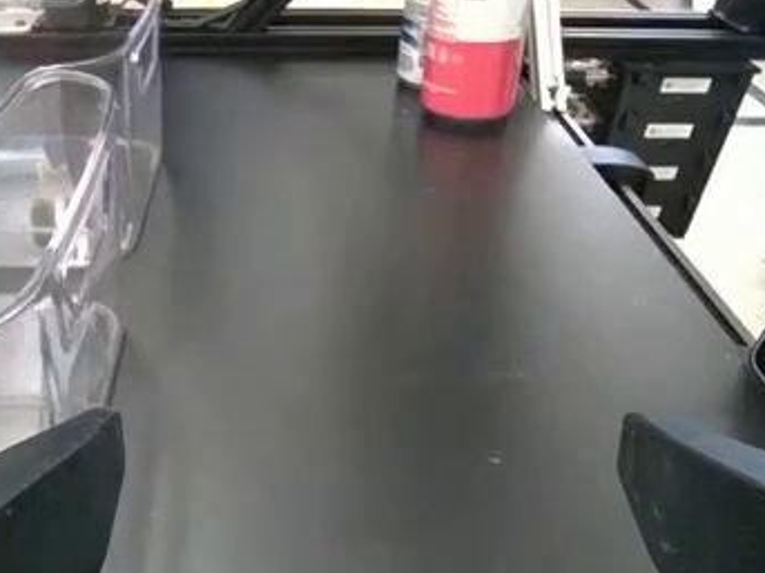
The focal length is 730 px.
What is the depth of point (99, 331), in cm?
33.0
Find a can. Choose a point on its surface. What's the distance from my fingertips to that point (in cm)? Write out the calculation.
Where the fingertips would meet: pixel (383, 447), depth ≈ 11.0 cm
Can: pixel (460, 16), depth ≈ 46.6 cm
Forward = object depth - fingertip depth = 46.6 - 11.0 = 35.6 cm
Right of the fingertips ≈ 8.3 cm
Down from the fingertips ≈ -21.6 cm
Straight-line distance = √(forward² + right² + down²) = √(35.6² + 8.3² + (-21.6)²) = 42.5 cm
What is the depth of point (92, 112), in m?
0.302
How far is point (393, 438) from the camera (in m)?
0.289
